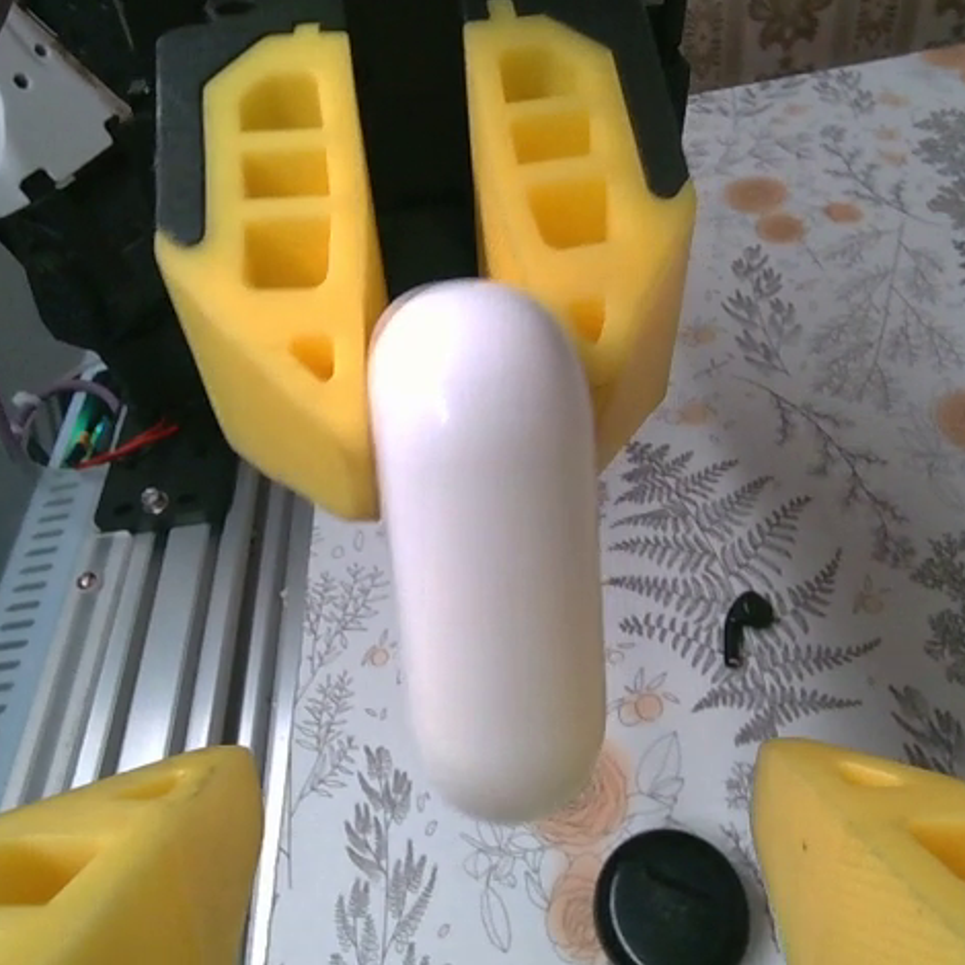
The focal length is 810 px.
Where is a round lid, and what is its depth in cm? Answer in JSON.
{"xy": [670, 896], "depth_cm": 25.6}
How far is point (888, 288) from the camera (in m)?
0.433
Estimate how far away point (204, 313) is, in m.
0.092
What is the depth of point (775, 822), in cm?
8.6
